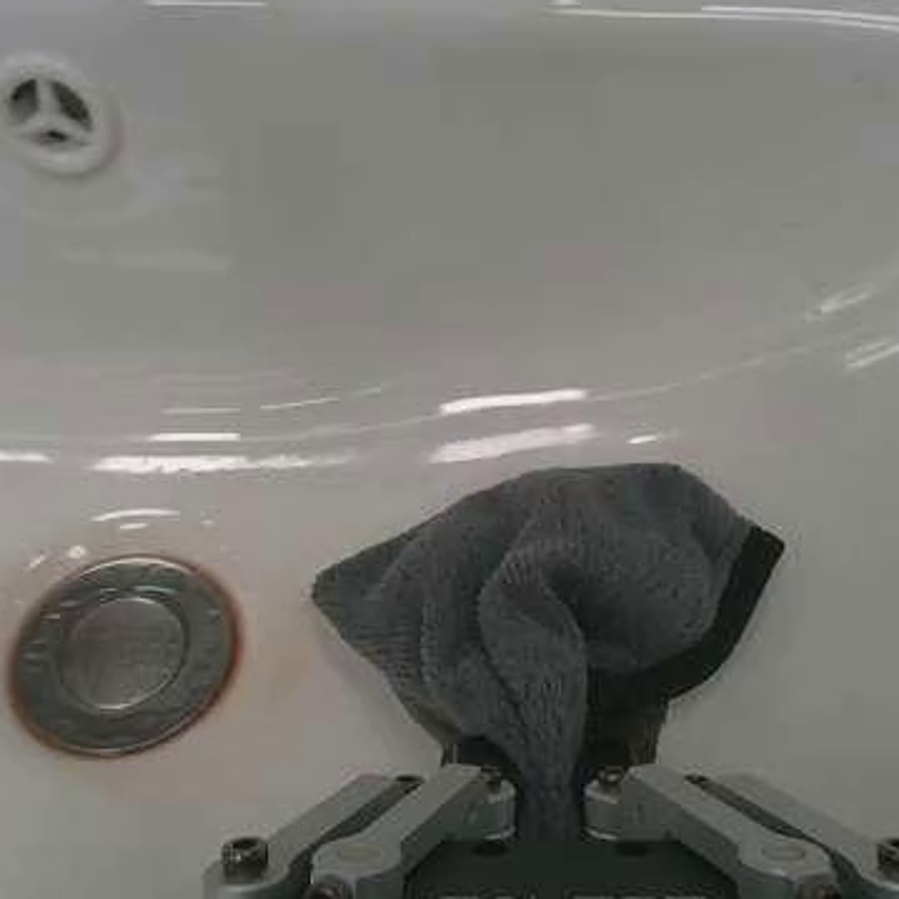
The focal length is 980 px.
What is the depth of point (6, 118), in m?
0.23
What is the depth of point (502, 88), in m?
0.22
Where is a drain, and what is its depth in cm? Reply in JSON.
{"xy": [126, 654], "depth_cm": 26.4}
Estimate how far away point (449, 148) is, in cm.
23.1
